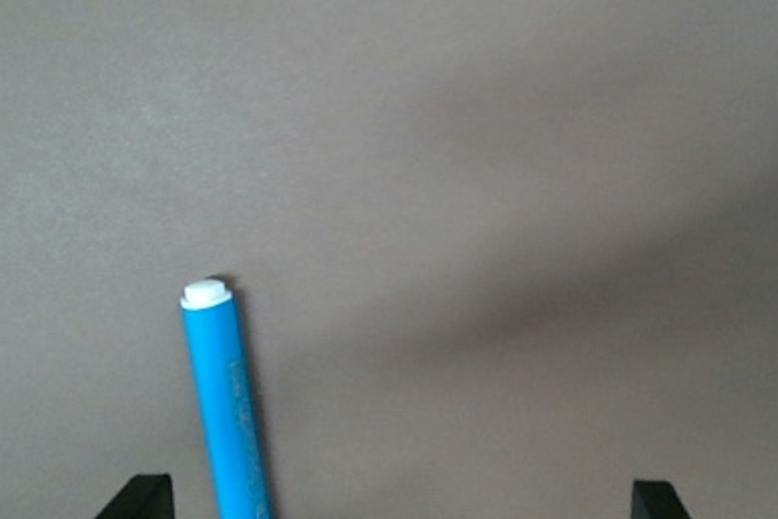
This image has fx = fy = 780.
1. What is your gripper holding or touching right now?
Nothing can be seen held between the gripper's fingers.
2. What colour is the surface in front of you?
Greyish brown
3. Going 4 cm along the direction the fingers point: short of the blue marker at x=237, y=475 still?
yes
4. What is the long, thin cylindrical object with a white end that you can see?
A marker pen
5. Left/right offset of the blue marker at x=237, y=475 with respect to the end effector, in centimeters?
5.9 cm left
